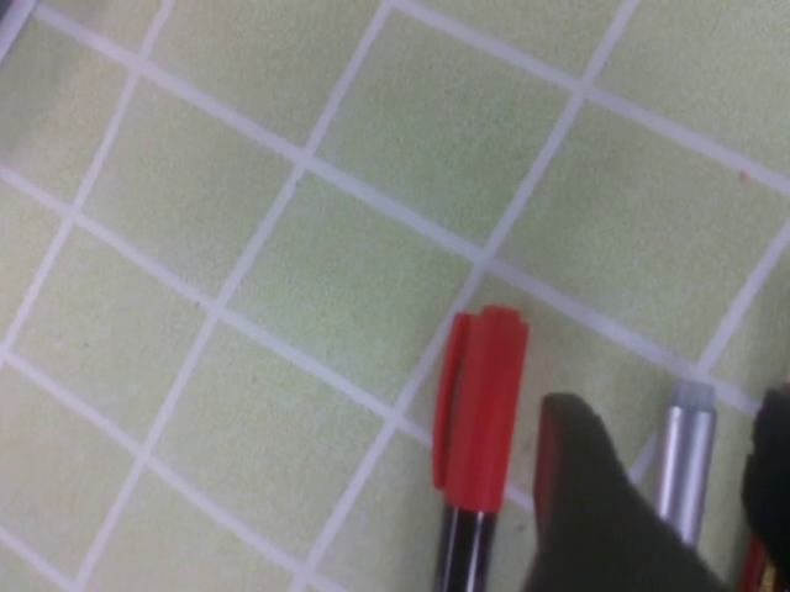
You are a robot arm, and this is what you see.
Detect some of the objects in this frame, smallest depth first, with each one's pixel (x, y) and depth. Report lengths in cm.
- silver pen: [689, 429], 14.7 cm
- red pen: [478, 394], 15.2 cm

